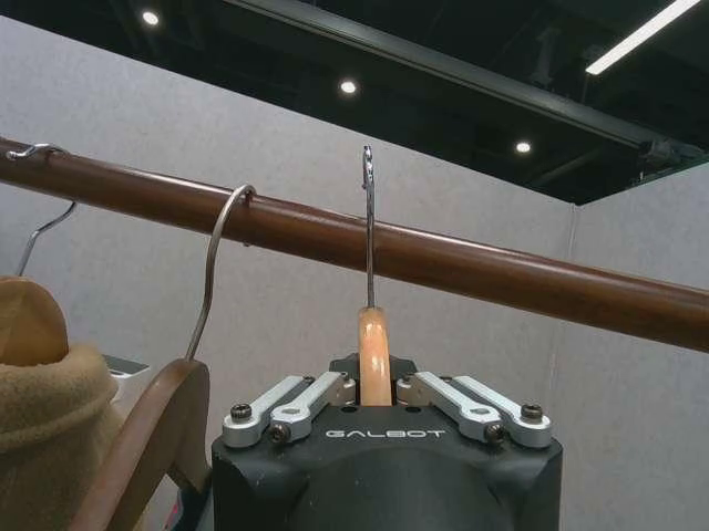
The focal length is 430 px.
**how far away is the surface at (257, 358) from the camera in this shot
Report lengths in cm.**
~95.9 centimeters

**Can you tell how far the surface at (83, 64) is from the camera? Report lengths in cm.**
~92.5 centimeters

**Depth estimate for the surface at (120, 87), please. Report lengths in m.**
~0.934 meters

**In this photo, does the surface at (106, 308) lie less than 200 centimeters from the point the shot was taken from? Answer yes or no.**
Yes

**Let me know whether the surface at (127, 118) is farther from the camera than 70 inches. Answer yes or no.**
No

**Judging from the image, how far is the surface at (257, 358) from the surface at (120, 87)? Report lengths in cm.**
~66.2 centimeters

